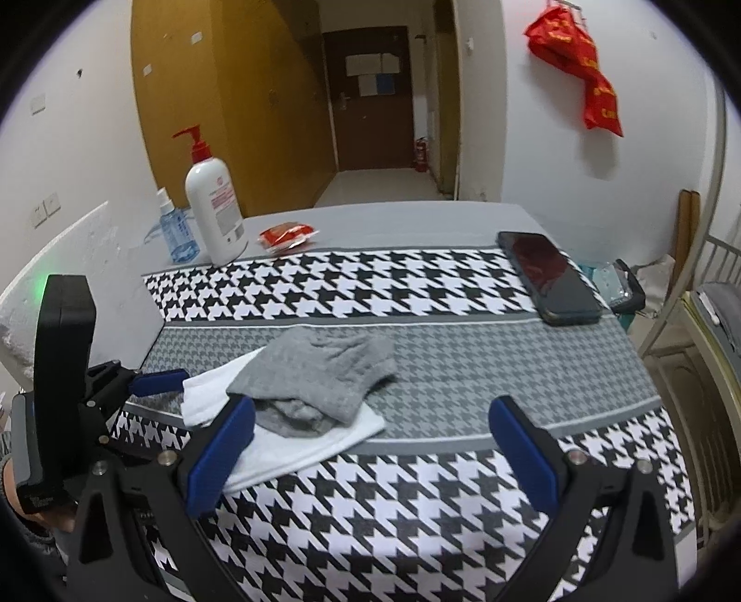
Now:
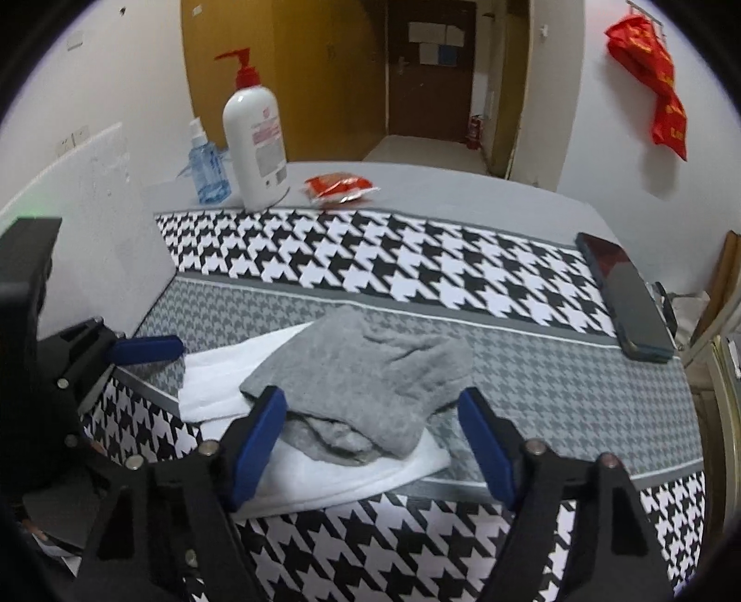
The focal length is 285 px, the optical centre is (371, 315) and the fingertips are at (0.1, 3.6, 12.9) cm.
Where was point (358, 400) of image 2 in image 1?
[308, 384]
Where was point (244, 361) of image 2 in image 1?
[228, 376]
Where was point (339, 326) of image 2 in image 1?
[291, 339]
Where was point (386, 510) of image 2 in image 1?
[342, 467]
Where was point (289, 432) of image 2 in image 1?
[264, 419]
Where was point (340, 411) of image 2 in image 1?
[295, 392]
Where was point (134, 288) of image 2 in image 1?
[133, 338]
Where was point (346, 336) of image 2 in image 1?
[297, 345]
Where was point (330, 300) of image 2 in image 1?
[287, 326]
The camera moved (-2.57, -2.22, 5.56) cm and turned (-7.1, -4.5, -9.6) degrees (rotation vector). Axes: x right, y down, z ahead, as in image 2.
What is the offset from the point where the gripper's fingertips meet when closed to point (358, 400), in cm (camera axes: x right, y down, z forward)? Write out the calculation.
Match in image 1: (308, 384)
Lens distortion: small
Without the rotation = (308, 384) rotated by (7.1, 4.5, 9.6) degrees = (325, 338)
Disparity in y = 338 - 400 = -62 px
Pixels from centre = 338 - 315 = 23 px
Depth = (focal length · move down - pixels from centre · move ahead) / disparity = (285 · (-2.22) - 23 · 5.56) / (-62) = (-632.7 - 127.88) / (-62) = -760.58 / (-62) = 12.3 cm
Right of the camera = (x - centre x) · depth / focal length = (358 - 371) · 12.3 / 285 = -0.6 cm
Down from the camera = (y - centre y) · depth / focal length = (400 - 315) · 12.3 / 285 = 3.7 cm
Offset = (right, down, depth) - fingertips = (-0.6, 3.7, 12.3) - (0.1, 3.6, 12.9) = (-0.7, 0.1, -0.6) cm
Would the fingertips close on that exact spot? yes
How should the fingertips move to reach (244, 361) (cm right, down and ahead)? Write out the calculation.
Match in image 1: (228, 376)
Lens distortion: large, but it has little effect on this depth
Without the rotation = (228, 376) rotated by (7.1, 4.5, 9.6) degrees = (252, 317)
Disparity in y = 317 - 361 = -44 px
Pixels from centre = 317 - 315 = 2 px
Depth = (focal length · move down - pixels from centre · move ahead) / disparity = (285 · (-2.22) - 2 · 5.56) / (-44) = (-632.7 - 11.12) / (-44) = -643.82 / (-44) = 14.6 cm
Right of the camera ≈ -7.0 cm
Down from the camera ≈ 2.6 cm
Offset = (right, down, depth) - fingertips = (-7.0, 2.6, 14.6) - (0.1, 3.6, 12.9) = (-7.1, -1.0, 1.7) cm
Would the fingertips close on that exact spot? no
